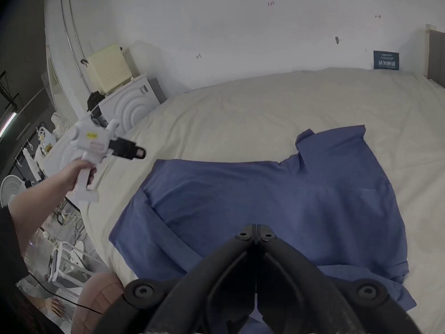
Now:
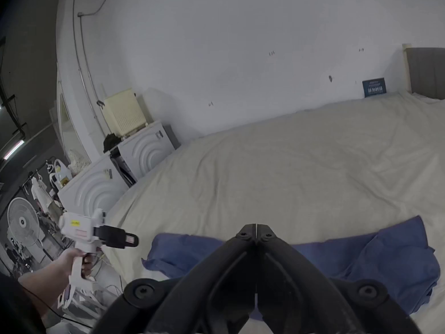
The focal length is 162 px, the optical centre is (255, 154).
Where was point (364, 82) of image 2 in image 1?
[375, 53]
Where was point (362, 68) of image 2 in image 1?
[375, 38]
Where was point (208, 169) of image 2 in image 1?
[181, 130]
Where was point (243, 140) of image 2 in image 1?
[226, 97]
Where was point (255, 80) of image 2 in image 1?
[249, 32]
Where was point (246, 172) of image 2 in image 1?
[218, 139]
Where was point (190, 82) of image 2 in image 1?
[178, 33]
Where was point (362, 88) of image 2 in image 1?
[372, 59]
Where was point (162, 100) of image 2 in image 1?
[149, 53]
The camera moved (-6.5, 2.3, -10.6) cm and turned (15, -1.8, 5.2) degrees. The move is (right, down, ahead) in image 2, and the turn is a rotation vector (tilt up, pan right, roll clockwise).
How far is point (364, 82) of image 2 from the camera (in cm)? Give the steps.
Same point in image 1: (375, 53)
Lens distortion: too large to triangulate
Depth ≈ 86.9 cm
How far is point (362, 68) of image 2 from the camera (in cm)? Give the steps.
Same point in image 1: (375, 38)
Lens distortion: too large to triangulate
Depth ≈ 82.8 cm
